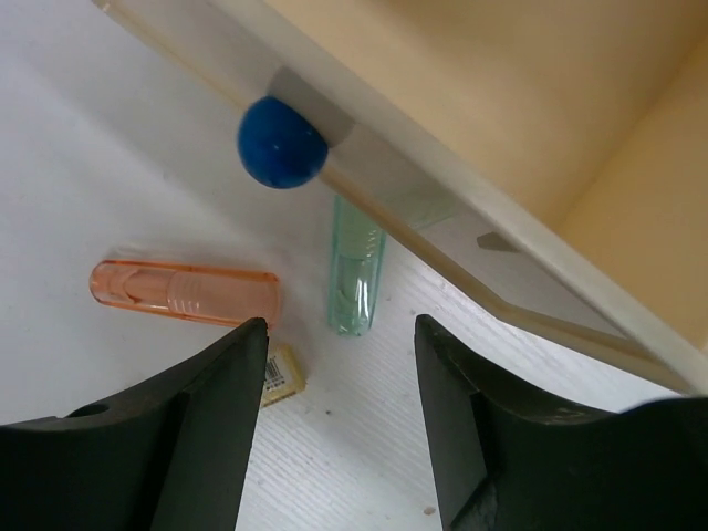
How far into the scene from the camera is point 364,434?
21.0 cm

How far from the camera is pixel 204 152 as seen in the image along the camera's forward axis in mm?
202

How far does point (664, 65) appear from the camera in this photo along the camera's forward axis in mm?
129

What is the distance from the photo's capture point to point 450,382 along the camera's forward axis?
92mm

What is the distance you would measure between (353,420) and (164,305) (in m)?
0.103

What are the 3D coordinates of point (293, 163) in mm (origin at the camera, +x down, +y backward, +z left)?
(-21, -86, 12)

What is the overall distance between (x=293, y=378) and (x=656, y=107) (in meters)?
0.167

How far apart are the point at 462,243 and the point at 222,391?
62mm

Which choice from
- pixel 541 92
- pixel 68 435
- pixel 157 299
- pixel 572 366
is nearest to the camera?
pixel 68 435

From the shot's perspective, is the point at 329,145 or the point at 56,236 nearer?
the point at 329,145

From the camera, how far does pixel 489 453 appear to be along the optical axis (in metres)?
0.066

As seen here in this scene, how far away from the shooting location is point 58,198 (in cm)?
19.7

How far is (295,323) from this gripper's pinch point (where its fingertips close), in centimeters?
6.2

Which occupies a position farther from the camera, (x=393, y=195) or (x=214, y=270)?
(x=214, y=270)

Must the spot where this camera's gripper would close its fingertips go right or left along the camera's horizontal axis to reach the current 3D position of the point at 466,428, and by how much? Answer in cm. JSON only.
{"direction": "right", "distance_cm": 2.5}

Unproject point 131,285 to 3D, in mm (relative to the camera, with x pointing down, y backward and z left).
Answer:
(8, -193, 100)

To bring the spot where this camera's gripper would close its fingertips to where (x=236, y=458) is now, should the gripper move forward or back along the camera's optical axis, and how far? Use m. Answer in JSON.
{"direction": "back", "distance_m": 0.039}

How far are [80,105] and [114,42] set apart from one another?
0.108 feet

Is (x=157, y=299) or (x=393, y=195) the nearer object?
(x=393, y=195)

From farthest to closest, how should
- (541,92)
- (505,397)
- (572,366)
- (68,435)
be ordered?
(572,366) → (541,92) → (505,397) → (68,435)

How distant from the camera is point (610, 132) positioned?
13.7 cm

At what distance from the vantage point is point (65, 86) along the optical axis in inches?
7.74

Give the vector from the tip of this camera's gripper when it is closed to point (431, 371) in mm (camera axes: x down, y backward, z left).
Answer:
(8, 34, -25)

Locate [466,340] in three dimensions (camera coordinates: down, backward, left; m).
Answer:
(0.035, -0.213, -0.053)

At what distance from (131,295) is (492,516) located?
0.578ft

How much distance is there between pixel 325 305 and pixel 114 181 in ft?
0.369

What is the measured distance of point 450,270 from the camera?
0.115 meters
